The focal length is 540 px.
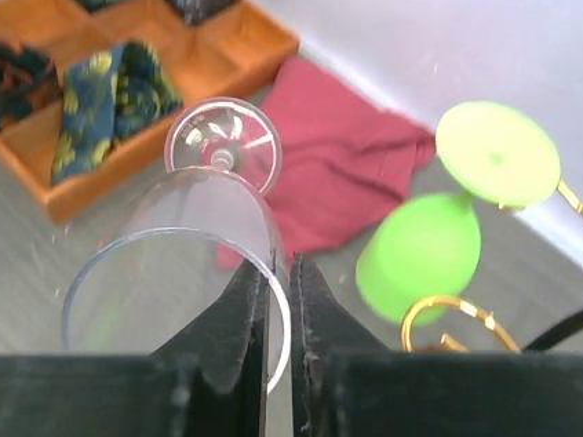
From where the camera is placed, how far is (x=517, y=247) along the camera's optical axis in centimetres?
59.7

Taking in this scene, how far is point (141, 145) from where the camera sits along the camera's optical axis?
0.534m

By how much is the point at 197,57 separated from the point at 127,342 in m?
0.551

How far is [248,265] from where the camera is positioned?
5.12 inches

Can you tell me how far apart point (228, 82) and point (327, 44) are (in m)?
0.176

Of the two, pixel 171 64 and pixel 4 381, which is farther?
pixel 171 64

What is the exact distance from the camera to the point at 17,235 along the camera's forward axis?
1.667ft

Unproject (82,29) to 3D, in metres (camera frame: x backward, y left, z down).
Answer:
(-0.600, 0.236, -0.213)

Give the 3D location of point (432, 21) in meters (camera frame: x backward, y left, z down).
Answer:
(-0.573, -0.151, -0.211)

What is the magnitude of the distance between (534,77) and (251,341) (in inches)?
21.10

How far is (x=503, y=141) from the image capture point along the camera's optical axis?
32.0 cm

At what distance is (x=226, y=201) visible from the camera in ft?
0.495

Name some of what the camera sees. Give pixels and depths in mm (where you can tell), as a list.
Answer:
- wine glass (192, 229)
- red cloth (336, 160): 582 mm
- green glass (419, 255)

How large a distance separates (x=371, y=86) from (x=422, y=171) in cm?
13.6

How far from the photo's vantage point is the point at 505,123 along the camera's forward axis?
0.328m

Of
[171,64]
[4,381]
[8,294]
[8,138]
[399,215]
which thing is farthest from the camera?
[171,64]

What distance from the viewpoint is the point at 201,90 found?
2.063 feet

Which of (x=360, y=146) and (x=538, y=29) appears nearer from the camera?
(x=538, y=29)
